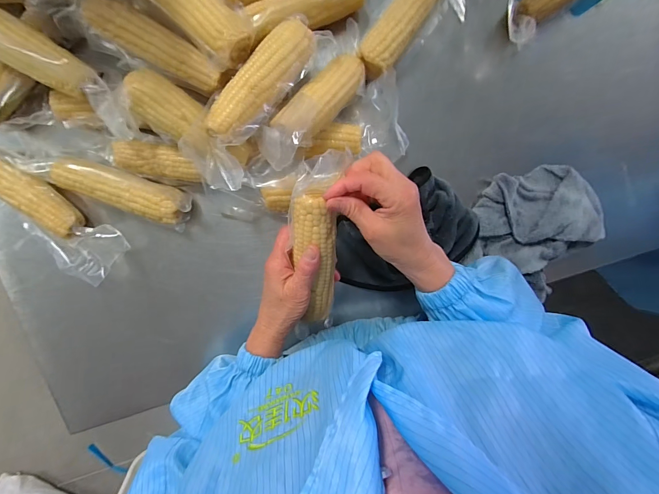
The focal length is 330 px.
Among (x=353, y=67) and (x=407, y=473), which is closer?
(x=407, y=473)

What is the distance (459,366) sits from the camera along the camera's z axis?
27.1cm

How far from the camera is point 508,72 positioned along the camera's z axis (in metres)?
0.468

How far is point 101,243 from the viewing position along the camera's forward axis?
1.458ft

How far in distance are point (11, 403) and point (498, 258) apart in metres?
2.022

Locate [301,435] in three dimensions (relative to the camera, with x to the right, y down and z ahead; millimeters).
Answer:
(-21, 141, 245)

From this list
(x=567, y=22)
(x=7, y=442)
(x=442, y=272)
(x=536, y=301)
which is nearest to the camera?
(x=442, y=272)

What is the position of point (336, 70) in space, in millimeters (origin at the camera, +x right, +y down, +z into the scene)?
(8, -210, 386)

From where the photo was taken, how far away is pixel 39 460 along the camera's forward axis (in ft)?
4.615

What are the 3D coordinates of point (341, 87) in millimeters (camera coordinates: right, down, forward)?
(13, -189, 385)

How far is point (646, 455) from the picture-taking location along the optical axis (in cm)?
19.8

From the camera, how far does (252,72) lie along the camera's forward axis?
34.2cm

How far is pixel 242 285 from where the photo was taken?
0.493 metres

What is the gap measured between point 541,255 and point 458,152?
18.6cm

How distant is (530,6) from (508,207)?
0.255 m

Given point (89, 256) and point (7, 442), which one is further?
point (7, 442)

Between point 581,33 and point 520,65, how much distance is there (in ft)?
0.326

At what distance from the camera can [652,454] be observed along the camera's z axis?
0.197m

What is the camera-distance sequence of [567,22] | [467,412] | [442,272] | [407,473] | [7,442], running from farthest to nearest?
[7,442] > [567,22] > [442,272] > [467,412] > [407,473]

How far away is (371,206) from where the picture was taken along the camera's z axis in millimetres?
319

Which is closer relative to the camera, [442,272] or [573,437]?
[573,437]

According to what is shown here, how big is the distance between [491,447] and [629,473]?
0.229ft

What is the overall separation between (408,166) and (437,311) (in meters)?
0.225
